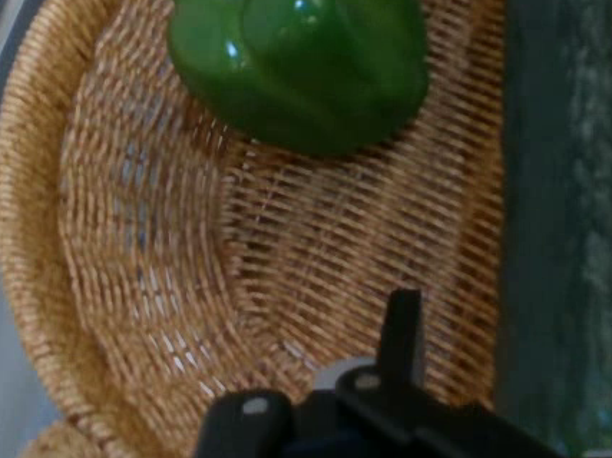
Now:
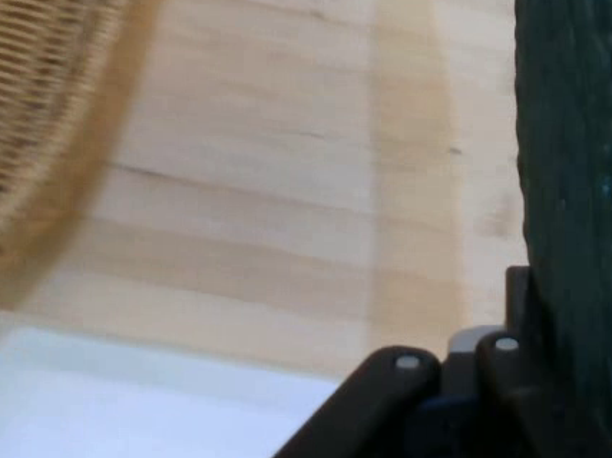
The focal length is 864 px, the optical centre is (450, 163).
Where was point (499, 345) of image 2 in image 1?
on the gripper
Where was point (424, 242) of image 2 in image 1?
out of view
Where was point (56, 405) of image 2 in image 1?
out of view
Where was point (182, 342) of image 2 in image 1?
out of view
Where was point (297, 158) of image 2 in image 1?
out of view
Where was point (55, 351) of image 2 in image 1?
out of view
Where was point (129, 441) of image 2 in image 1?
out of view
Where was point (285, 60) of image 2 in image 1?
out of view
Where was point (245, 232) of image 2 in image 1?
out of view
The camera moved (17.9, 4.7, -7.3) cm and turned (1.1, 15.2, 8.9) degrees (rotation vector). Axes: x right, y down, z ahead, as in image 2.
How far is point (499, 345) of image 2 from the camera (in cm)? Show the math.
Same point in image 1: it moves with the camera, so can't triangulate
Estimated depth ≈ 13.4 cm
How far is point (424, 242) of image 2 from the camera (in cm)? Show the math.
Same point in image 1: out of view, so can't triangulate
Estimated depth ≈ 38.5 cm
